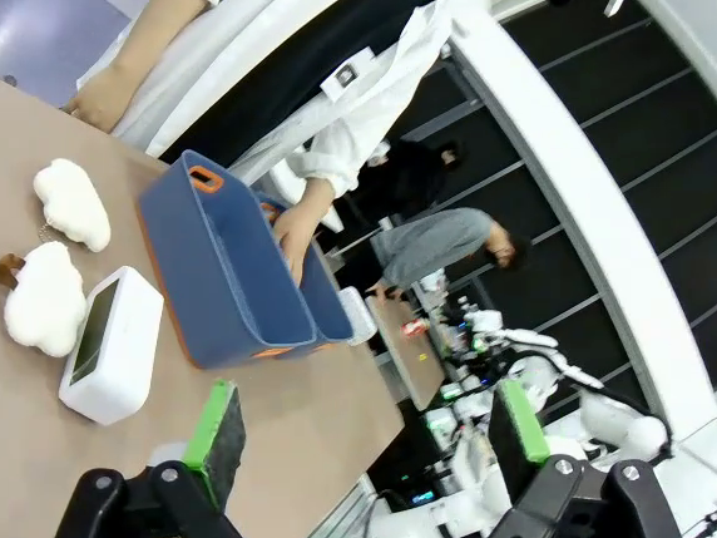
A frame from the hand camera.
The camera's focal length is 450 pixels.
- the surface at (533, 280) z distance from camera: 4.51 m
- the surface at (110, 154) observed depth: 0.54 m
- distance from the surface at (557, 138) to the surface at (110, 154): 4.60 m
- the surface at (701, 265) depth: 3.69 m
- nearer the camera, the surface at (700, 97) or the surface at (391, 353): the surface at (391, 353)
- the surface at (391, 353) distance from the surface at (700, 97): 4.54 m
